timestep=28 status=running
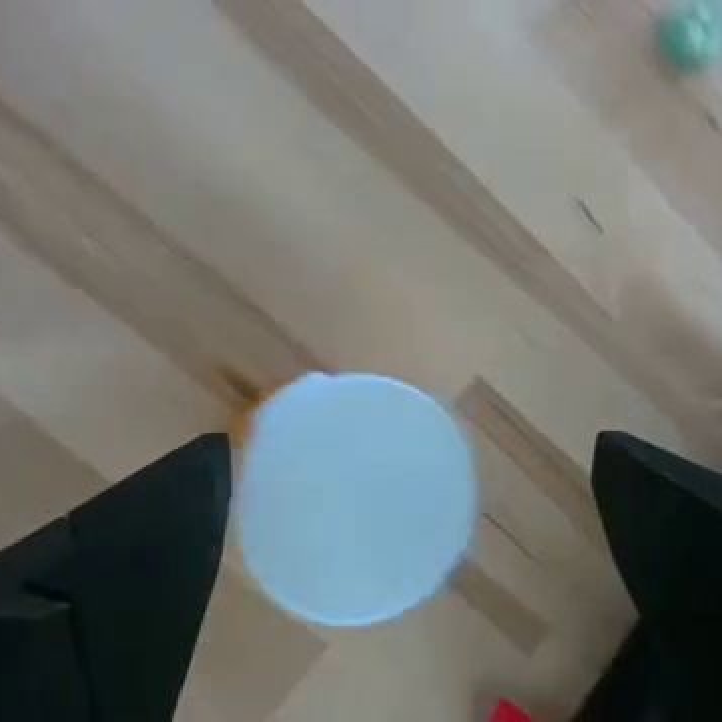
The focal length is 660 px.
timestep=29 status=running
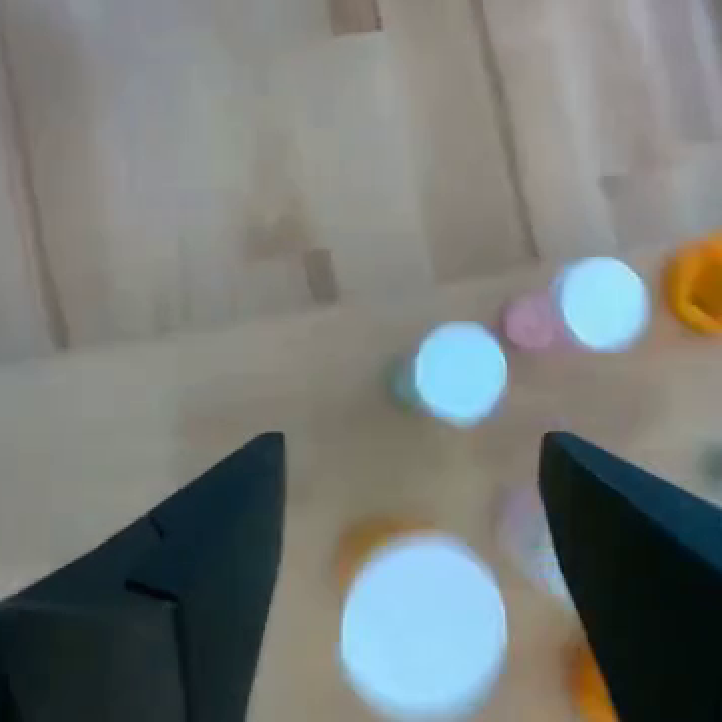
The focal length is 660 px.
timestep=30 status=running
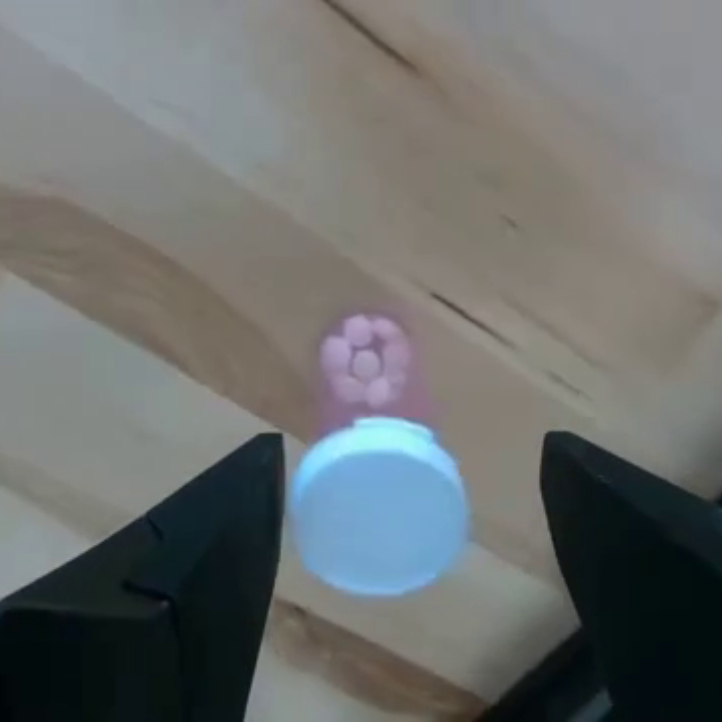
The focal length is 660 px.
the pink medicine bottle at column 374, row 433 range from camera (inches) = 4
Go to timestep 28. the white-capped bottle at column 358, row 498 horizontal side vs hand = left
